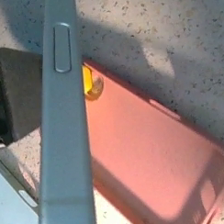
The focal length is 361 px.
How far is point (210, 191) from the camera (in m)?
0.196
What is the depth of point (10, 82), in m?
0.222
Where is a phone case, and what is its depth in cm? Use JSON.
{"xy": [156, 163], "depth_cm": 22.2}
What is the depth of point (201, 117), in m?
0.204
